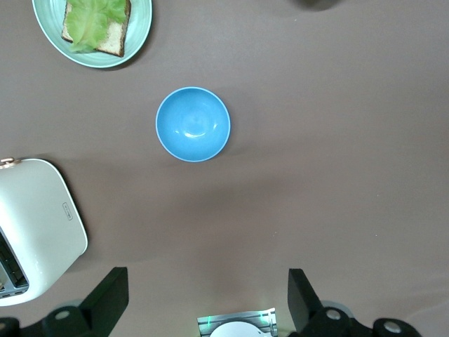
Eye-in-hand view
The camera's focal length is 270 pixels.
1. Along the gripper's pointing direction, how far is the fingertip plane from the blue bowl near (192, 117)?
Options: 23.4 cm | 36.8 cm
36.8 cm
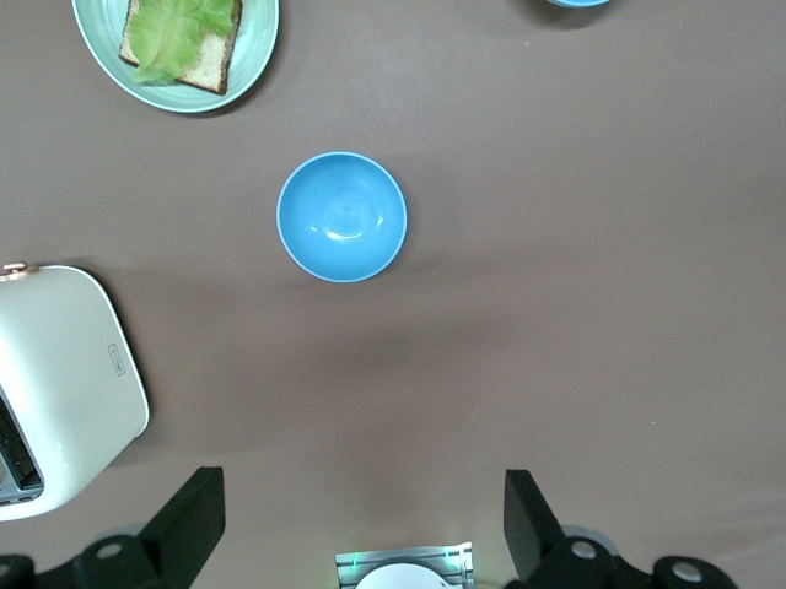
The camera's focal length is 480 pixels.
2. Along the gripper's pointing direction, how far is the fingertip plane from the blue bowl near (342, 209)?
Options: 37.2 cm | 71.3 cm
37.2 cm
